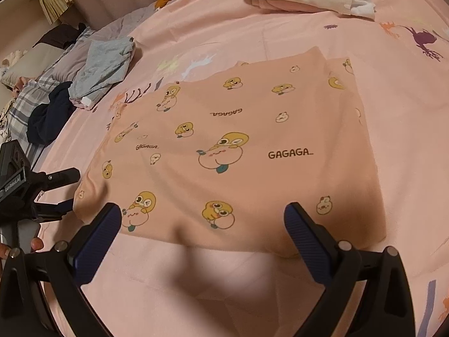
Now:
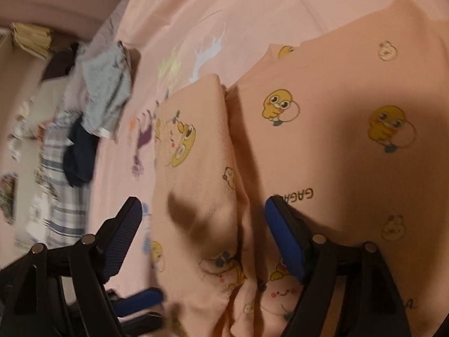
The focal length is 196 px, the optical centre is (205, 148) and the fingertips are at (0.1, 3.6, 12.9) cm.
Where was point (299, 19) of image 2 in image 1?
[259, 54]
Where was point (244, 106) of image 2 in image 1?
[214, 83]
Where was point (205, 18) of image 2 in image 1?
[205, 44]
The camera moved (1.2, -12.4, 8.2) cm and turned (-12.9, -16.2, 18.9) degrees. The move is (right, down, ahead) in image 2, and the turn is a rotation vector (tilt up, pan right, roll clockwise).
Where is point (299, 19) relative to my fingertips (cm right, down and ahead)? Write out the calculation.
In image 1: (259, 54)
Lens distortion: noticeable, but triangulation still works here
Without the rotation = (259, 54) rotated by (12.9, 16.2, -18.9) degrees = (286, -51)
Parallax in y = -51 - 19 = -70 px
Pixels from centre = -51 - 148 = -199 px
Depth = (focal length × move down - pixels from centre × move ahead) / parallax = (196 × (-12.4) - (-199) × 8.2) / (-70) = (-2430.4 - (-1631.8)) / (-70) = -798.6 / (-70) = 11.4 cm
Right of the camera ≈ 7.3 cm
Down from the camera ≈ -10.0 cm
Offset = (right, down, depth) - fingertips = (7.3, -10.0, 11.4) - (0.1, 3.6, 12.9) = (7.2, -13.6, -1.5) cm
Between the fingers? no
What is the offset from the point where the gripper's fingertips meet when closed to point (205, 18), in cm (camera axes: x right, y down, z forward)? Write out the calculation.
In image 1: (205, 44)
Lens distortion: noticeable, but triangulation still works here
Without the rotation = (205, 44) rotated by (12.9, 16.2, -18.9) degrees = (217, -26)
Parallax in y = -26 - 18 = -44 px
Pixels from centre = -26 - 148 = -174 px
Depth = (focal length × move down - pixels from centre × move ahead) / parallax = (196 × (-12.4) - (-174) × 8.2) / (-44) = (-2430.4 - (-1426.8)) / (-44) = -1003.6 / (-44) = 22.8 cm
Right of the camera ≈ 0.0 cm
Down from the camera ≈ -18.1 cm
Offset = (right, down, depth) - fingertips = (0.0, -18.1, 22.8) - (0.1, 3.6, 12.9) = (-0.1, -21.7, 9.9) cm
Between the fingers? no
